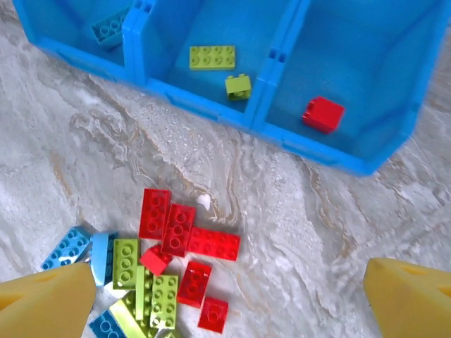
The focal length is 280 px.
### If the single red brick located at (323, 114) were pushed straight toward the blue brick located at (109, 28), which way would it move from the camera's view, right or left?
Left.

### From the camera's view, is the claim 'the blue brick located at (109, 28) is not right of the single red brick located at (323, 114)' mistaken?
No.

